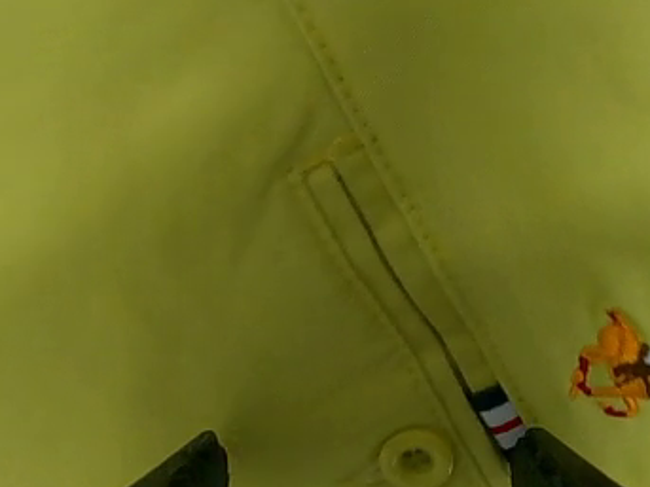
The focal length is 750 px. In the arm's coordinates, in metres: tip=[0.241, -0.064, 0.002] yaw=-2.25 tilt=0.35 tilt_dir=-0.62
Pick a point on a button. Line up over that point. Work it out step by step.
Button: pixel (414, 459)
Spot straight below the gripper: (363, 439)
Gap right in the picture ≈ 0.011 m
Gap up in the picture ≈ -0.005 m
Picture right, in the arm's axes = (cos(yaw), sin(yaw)) = (cos(-2.25), sin(-2.25)) = (-0.628, -0.778)
Picture up, in the arm's axes = (-sin(yaw), cos(yaw)) = (0.778, -0.628)
Move = gap right · picture right + gap up · picture up = 0.011 · (-0.628, -0.778) + (-0.005) · (0.778, -0.628) = (-0.011, -0.005) m
Goal = tip + move = (0.241, -0.064) + (-0.011, -0.005) = (0.230, -0.069) m
Distance to move = √((-0.011)² + (-0.005)²) = 0.012 m
Lined up already (within 0.02 m)? 0.012 < 0.02, so yes
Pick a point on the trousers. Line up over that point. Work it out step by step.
Trousers: pixel (42, 156)
Spot straight below the gripper: (363, 439)
Gap right in the picture ≈ -0.056 m
Gap up in the picture ≈ 0.056 m
Picture right, in the arm's axes = (cos(yaw), sin(yaw)) = (cos(-2.25), sin(-2.25)) = (-0.628, -0.778)
Picture up, in the arm's axes = (-sin(yaw), cos(yaw)) = (0.778, -0.628)
Move = gap right · picture right + gap up · picture up = -0.056 · (-0.628, -0.778) + 0.056 · (0.778, -0.628) = (0.079, 0.008) m
Goal = tip + move = (0.241, -0.064) + (0.079, 0.008) = (0.320, -0.056) m
Distance to move = √(0.079² + 0.008²) = 0.079 m
Lined up already (within 0.02 m)? 0.079 ≥ 0.02, so no
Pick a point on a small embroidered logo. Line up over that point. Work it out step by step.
Small embroidered logo: pixel (649, 368)
Spot straight below the gripper: (363, 439)
Gap right in the picture ≈ 0.057 m
Gap up in the picture ≈ 0.014 m
Picture right, in the arm's axes = (cos(yaw), sin(yaw)) = (cos(-2.25), sin(-2.25)) = (-0.628, -0.778)
Picture up, in the arm's axes = (-sin(yaw), cos(yaw)) = (0.778, -0.628)
Move = gap right · picture right + gap up · picture up = 0.057 · (-0.628, -0.778) + 0.014 · (0.778, -0.628) = (-0.025, -0.053) m
Goal = tip + move = (0.241, -0.064) + (-0.025, -0.053) = (0.216, -0.117) m
Distance to move = √((-0.025)² + (-0.053)²) = 0.059 m
Lined up already (within 0.02 m)? 0.059 ≥ 0.02, so no
